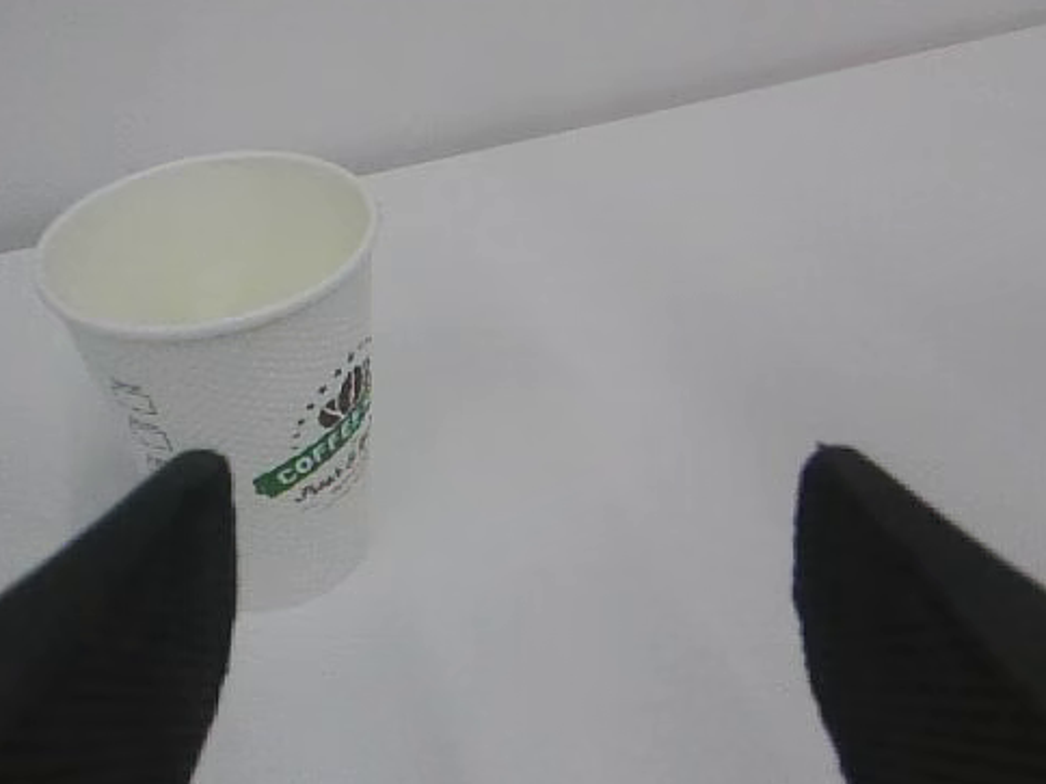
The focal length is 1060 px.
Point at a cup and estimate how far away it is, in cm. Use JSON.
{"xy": [225, 372], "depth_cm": 25.4}
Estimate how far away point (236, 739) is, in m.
0.285
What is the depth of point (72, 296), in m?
0.272
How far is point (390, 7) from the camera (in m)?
0.524
